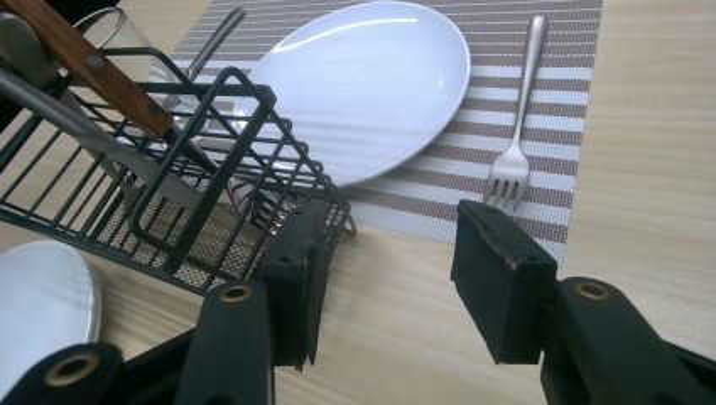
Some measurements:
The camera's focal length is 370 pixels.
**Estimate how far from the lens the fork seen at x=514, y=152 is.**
23.5 centimetres

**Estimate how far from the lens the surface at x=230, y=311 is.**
6.4 centimetres

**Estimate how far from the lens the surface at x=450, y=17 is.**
32.5 centimetres

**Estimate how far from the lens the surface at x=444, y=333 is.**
20.1 centimetres

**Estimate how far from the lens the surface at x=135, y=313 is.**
27.2 centimetres

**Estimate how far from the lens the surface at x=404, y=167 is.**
26.1 centimetres

